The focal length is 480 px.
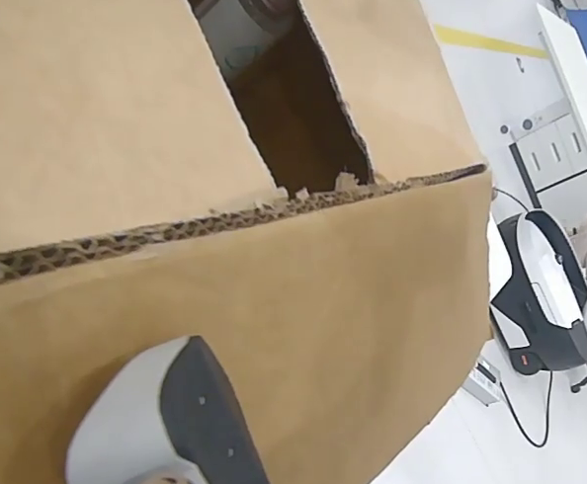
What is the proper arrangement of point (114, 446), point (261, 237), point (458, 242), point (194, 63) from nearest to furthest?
point (114, 446) < point (261, 237) < point (194, 63) < point (458, 242)

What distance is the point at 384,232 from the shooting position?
18.5cm

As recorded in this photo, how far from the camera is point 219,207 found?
0.147 metres

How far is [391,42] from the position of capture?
267 mm

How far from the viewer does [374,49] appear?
0.254 metres

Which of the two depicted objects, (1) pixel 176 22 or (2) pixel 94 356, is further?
(1) pixel 176 22

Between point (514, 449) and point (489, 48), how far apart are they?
2734mm

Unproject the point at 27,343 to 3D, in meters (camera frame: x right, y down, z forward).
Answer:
(-0.047, 0.018, 0.096)

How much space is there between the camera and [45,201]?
120mm

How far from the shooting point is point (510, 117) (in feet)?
10.341

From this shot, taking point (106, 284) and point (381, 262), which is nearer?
point (106, 284)

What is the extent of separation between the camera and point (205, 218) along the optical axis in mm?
138

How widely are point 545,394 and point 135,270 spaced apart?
8.051 ft

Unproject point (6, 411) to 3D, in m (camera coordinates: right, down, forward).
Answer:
(-0.050, 0.030, 0.093)

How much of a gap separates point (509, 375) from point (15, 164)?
6.914 feet

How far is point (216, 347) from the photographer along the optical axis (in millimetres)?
127

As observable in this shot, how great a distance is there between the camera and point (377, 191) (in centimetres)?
19.8

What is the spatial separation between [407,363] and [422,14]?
0.713ft

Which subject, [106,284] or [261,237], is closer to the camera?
[106,284]

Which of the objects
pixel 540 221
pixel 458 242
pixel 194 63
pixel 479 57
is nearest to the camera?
pixel 194 63

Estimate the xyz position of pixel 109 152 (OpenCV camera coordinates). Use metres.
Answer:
(-0.042, -0.020, 0.135)

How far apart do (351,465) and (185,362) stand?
3.98 inches

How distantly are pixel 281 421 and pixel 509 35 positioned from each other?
4318 mm
